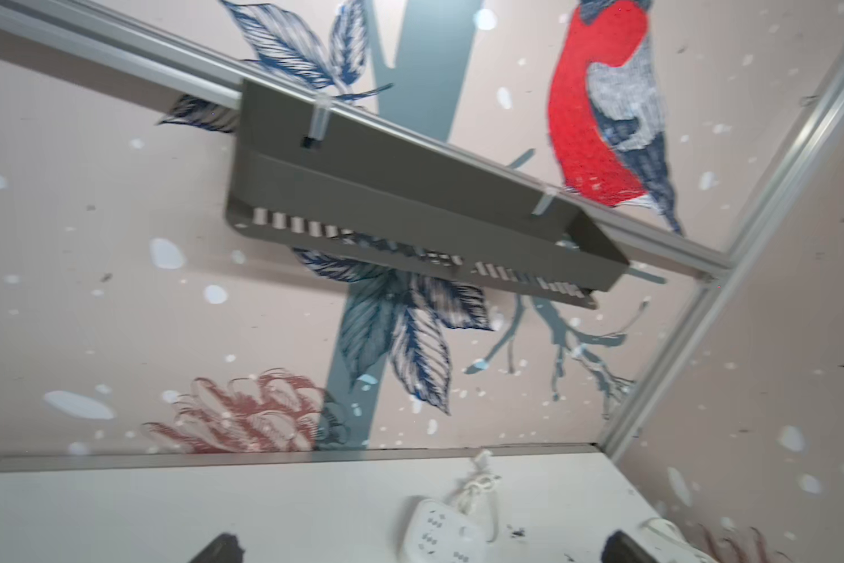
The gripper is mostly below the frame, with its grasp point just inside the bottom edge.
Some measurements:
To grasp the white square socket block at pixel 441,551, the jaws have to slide right.
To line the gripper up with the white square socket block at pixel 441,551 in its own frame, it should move 3.1 cm right and 33.9 cm down.
